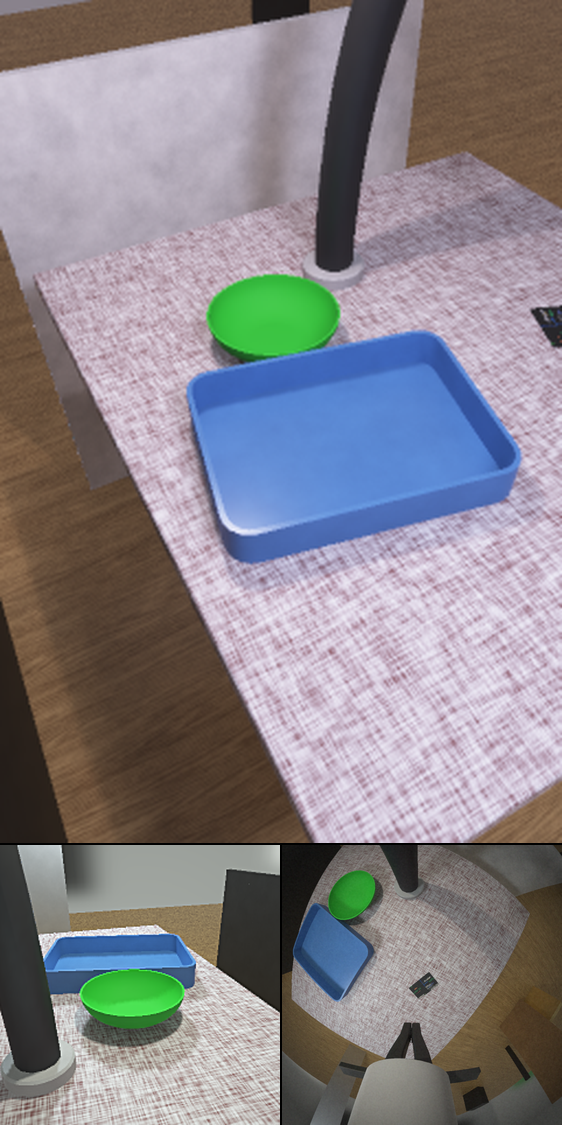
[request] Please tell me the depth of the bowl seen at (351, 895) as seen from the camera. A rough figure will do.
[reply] 30 cm.
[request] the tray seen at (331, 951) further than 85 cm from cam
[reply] No.
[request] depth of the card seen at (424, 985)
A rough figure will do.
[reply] It's 41 cm away.
